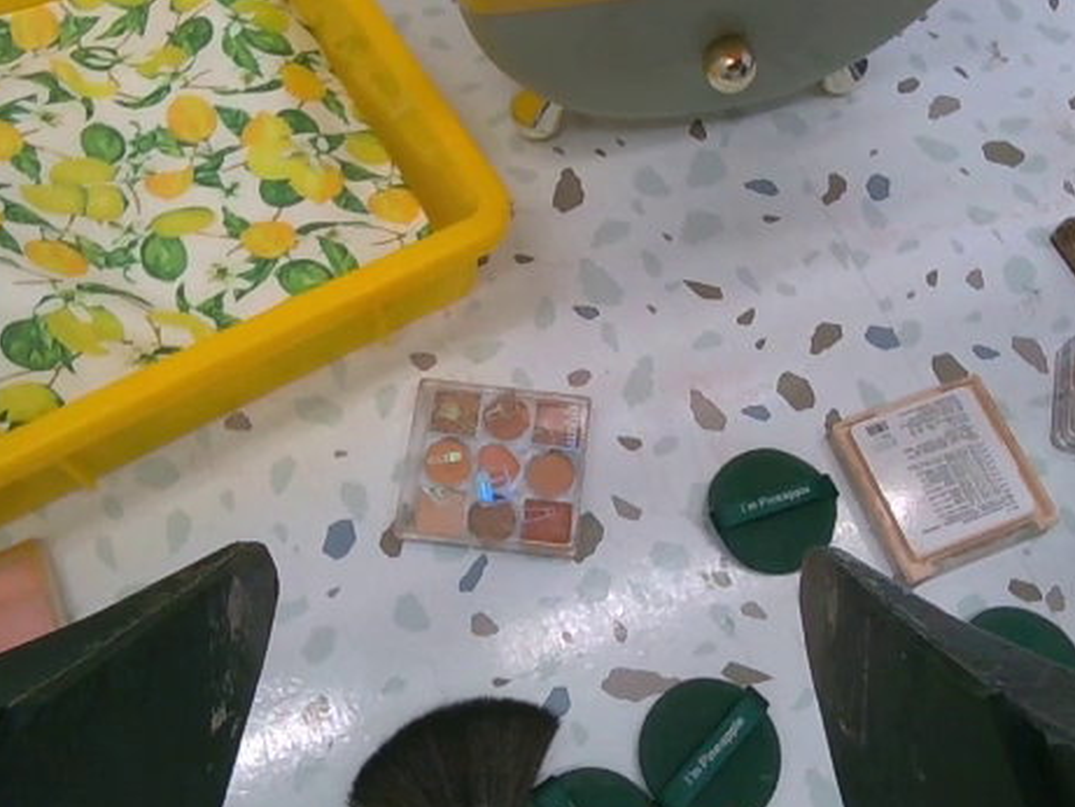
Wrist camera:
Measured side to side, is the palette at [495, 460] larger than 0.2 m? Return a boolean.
False
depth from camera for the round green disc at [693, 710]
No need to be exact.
0.33 m.
